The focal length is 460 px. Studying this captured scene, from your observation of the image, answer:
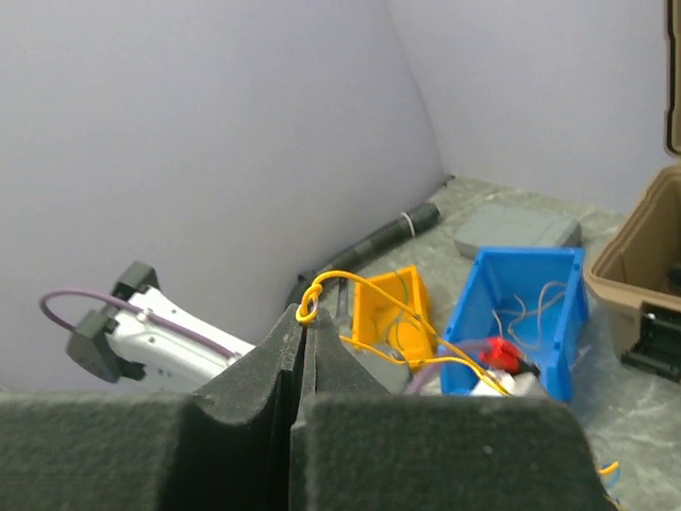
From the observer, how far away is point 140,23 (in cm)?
71.6

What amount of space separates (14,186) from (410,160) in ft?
2.609

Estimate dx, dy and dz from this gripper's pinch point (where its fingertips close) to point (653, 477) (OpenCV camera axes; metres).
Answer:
(0.363, 0.232, 0.377)

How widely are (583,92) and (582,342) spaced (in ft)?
1.279

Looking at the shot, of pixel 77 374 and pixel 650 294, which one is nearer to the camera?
pixel 650 294

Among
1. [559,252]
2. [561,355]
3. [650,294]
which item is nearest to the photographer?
[650,294]

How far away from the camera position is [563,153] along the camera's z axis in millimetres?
850

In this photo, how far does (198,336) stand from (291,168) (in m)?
0.568

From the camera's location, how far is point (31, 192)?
0.703 metres

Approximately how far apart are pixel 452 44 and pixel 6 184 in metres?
0.807

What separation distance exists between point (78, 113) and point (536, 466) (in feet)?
2.725

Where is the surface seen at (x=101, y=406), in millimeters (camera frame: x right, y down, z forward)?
(-17, 11, 32)

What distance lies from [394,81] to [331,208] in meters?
0.308

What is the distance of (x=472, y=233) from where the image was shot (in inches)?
34.82

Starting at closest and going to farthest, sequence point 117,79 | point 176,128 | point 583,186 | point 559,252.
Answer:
point 559,252, point 117,79, point 176,128, point 583,186

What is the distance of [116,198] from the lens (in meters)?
0.773

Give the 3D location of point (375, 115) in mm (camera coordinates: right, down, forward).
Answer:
(75, -306, 1011)

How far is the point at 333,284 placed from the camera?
3.325 feet

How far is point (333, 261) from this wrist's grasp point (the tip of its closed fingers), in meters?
0.865

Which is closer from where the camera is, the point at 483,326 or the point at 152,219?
the point at 483,326

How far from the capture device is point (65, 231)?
74.6 centimetres

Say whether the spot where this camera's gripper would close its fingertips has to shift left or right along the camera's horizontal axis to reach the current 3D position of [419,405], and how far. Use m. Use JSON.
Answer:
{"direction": "right", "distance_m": 0.016}

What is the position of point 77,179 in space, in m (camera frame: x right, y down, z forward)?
(-0.428, -0.123, 0.732)

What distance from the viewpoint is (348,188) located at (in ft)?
3.389

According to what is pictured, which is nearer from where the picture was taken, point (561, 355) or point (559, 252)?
point (561, 355)

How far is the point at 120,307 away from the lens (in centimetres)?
44.0

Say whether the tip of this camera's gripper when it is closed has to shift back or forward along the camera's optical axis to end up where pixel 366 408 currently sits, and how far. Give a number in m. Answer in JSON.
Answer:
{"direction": "back", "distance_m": 0.116}
